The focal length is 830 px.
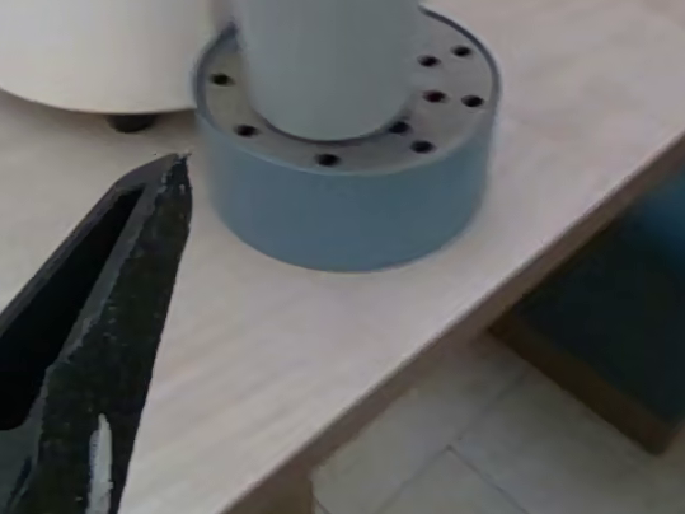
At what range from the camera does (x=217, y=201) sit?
1.095 feet

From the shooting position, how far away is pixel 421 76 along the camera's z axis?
32.4 cm

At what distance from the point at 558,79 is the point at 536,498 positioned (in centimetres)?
76.7

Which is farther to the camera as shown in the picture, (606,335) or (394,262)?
(606,335)

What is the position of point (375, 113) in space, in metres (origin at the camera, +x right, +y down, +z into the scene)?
(0.011, -0.051, 0.293)

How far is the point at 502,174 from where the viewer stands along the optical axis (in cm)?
35.7

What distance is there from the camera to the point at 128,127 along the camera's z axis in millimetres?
379

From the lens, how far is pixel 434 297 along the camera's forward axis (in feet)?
1.01

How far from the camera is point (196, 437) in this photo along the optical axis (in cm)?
26.9

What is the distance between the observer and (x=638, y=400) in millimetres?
995

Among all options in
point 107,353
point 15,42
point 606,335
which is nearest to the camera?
point 107,353

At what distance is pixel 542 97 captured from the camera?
395 mm

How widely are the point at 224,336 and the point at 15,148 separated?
0.486ft

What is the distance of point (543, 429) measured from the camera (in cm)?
111.9

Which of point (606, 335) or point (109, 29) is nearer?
point (109, 29)

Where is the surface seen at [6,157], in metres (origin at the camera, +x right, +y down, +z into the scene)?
(-0.146, -0.044, 0.370)

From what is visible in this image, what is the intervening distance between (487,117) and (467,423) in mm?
874

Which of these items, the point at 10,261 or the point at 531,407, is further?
the point at 531,407

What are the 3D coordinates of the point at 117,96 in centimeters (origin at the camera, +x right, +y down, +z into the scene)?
(-9.5, -6.8, 35.6)

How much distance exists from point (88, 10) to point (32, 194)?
0.08 meters

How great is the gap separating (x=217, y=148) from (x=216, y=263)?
0.149 ft

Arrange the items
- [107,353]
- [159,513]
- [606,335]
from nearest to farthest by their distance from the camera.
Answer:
[107,353]
[159,513]
[606,335]

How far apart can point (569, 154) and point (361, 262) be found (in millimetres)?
117
